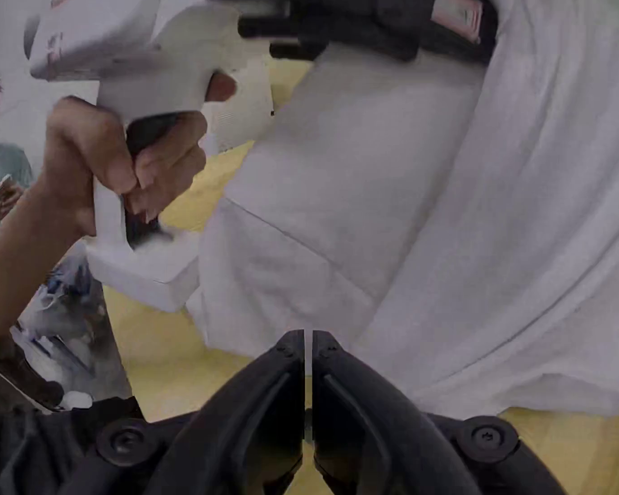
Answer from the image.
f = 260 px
how far pixel (223, 381) from pixel (189, 150)
Answer in centimeters. No need to be exact. -> 17 centimeters
Estimate the camera's range to pixel (210, 179). Answer in centimeters. No need to be exact. -> 46 centimeters
What distance is pixel (101, 190) from the camera at (centimeters)? No need to be exact. -> 10 centimeters
Guess how far pixel (133, 332) is from the lens. Answer in centimeters. No need to be exact. -> 21 centimeters
Depth of pixel (223, 381) from the viewer (centimeters)? No need to be exact. -> 18 centimeters
Between pixel (101, 190) and pixel (210, 179), how far is it (centimeters)? No need to be exact. -> 38 centimeters
Can you tell how far pixel (189, 150) is from the camera (centimeters)? No need to be exact. -> 12 centimeters
how far pixel (133, 332) from pixel (142, 361)
Answer in centimeters. No need to be exact. -> 4 centimeters
